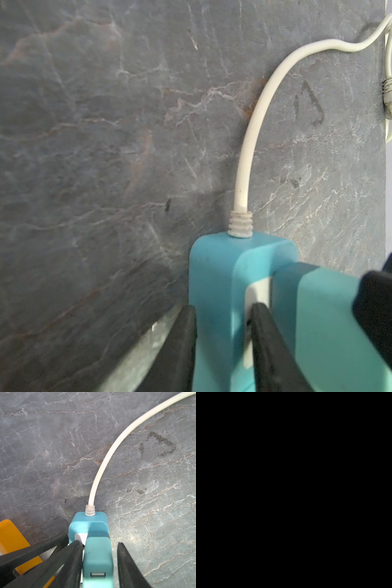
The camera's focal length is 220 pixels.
alignment offset from the gripper's centerline to the blue socket block at x=216, y=271 (inches): right 0.0; up 0.7
the blue socket block at x=216, y=271 along-axis distance ahead of gripper (inches): 0.3
